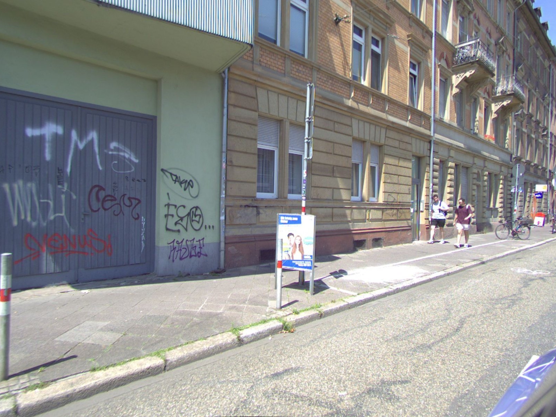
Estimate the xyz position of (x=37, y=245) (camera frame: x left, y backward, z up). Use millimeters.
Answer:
(3632, -4976, -543)

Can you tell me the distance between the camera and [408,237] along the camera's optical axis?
13174 millimetres

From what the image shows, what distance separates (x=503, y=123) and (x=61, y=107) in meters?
24.2

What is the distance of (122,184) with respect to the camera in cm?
584

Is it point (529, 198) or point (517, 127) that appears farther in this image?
point (529, 198)

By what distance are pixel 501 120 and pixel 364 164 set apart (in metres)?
15.5

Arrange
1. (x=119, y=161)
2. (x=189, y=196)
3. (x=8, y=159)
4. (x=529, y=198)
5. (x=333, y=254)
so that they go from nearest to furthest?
(x=8, y=159) → (x=119, y=161) → (x=189, y=196) → (x=333, y=254) → (x=529, y=198)

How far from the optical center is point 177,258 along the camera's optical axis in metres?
6.45

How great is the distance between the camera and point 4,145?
15.2 ft

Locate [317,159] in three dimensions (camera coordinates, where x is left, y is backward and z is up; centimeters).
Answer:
(-104, -939, 128)

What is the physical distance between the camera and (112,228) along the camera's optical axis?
5763 mm

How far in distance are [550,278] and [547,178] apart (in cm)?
3024

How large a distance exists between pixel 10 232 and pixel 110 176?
165cm

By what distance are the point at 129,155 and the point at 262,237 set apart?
11.1ft

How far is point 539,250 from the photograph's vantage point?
13.0 metres

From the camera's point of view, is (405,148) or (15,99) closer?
(15,99)

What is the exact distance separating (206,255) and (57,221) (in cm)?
276

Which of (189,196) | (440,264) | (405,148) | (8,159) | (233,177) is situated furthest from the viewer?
(405,148)

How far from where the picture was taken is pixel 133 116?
19.6ft

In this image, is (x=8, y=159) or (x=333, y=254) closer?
(x=8, y=159)

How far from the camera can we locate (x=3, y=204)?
184 inches

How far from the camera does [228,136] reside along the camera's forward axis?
7.23m

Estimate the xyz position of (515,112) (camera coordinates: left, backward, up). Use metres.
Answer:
(-15.56, -23.84, 6.10)
